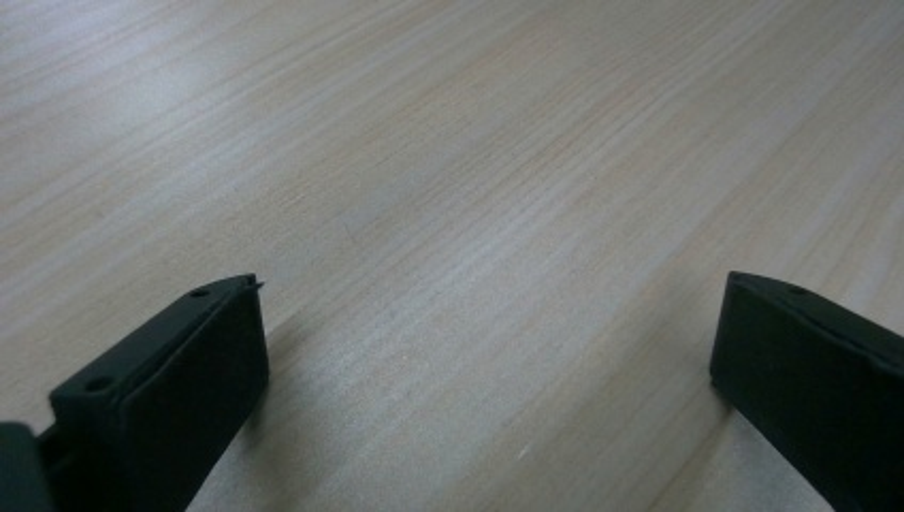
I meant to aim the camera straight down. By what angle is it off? around 27°
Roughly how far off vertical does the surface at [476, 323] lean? around 90°
